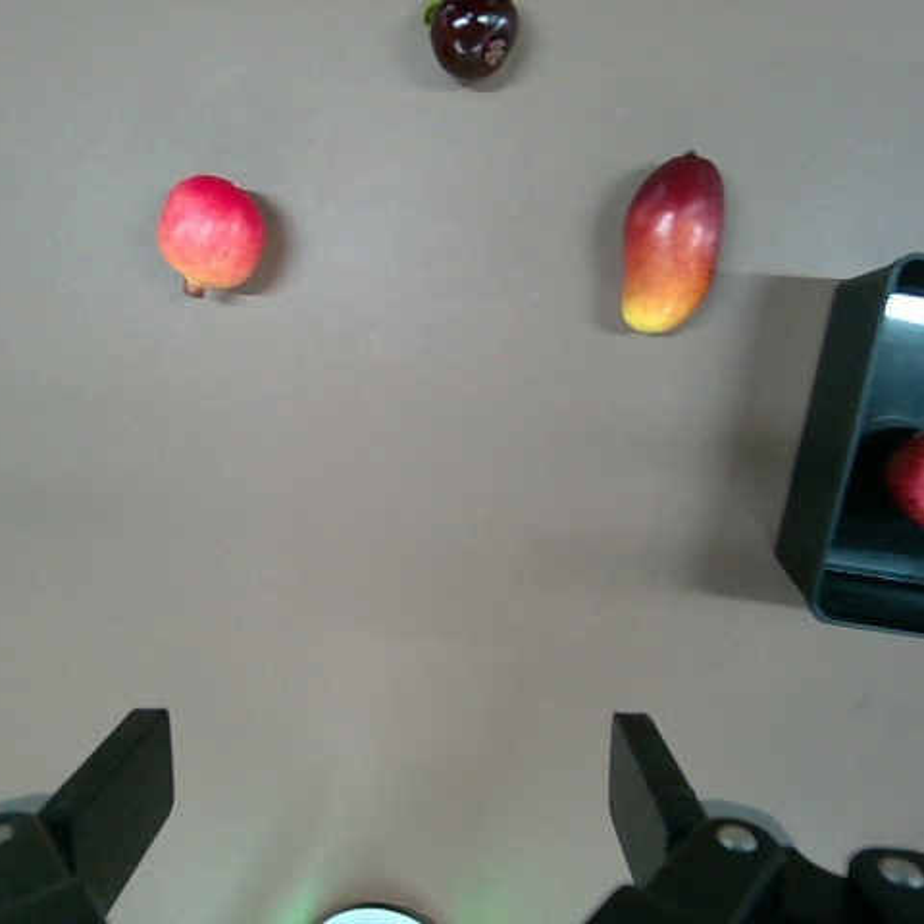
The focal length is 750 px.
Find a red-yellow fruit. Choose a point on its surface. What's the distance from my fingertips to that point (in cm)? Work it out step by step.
Where the fingertips would meet: at (390, 752), depth ≈ 16.4 cm
Red-yellow fruit: at (676, 212), depth ≈ 49.9 cm
Ahead = object depth - fingertip depth = 49.9 - 16.4 = 33.5 cm
Right of the fingertips ≈ 17.1 cm
Down from the fingertips ≈ -23.5 cm
Distance = √(ahead² + right² + down²) = √(33.5² + 17.1² + (-23.5)²) = 44.3 cm
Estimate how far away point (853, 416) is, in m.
0.476
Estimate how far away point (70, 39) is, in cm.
57.2
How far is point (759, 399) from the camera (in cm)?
57.2
